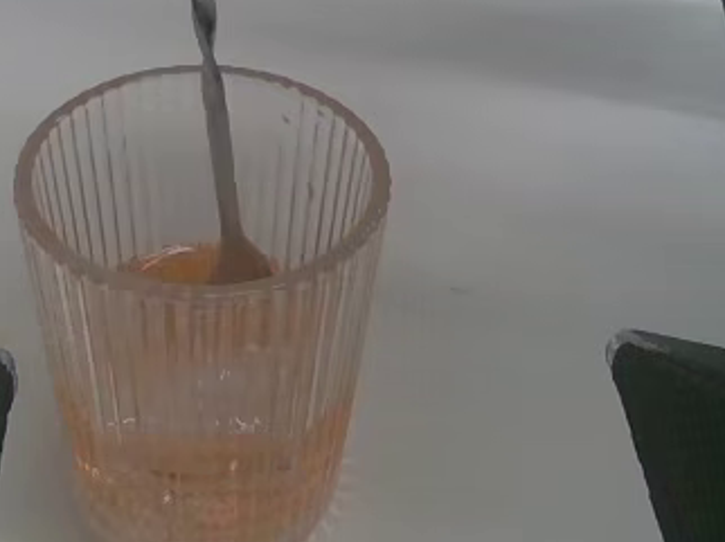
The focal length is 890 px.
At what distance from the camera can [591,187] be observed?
0.321m

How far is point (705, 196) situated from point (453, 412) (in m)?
0.139

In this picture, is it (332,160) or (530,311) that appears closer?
(332,160)

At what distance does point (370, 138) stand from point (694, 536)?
0.344ft

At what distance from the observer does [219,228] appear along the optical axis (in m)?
0.208

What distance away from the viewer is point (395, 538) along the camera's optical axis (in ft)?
0.701

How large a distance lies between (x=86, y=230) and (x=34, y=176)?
30mm

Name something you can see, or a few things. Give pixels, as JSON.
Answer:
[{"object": "glass", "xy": [203, 324]}]

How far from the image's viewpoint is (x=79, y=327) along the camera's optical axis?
15.5 centimetres

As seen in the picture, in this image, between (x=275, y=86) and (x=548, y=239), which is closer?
(x=275, y=86)

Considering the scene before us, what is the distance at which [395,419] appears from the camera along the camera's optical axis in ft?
0.782

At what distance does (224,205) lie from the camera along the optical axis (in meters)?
0.203

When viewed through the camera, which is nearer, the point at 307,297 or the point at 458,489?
the point at 307,297

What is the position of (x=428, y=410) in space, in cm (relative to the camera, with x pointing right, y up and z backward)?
(1.7, -3.7, -24.2)

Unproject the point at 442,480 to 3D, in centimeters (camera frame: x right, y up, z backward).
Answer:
(2.0, -5.3, -22.7)

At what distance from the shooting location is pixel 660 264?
0.970ft

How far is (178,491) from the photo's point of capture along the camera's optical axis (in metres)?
0.180

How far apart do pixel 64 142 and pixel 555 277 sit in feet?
0.535
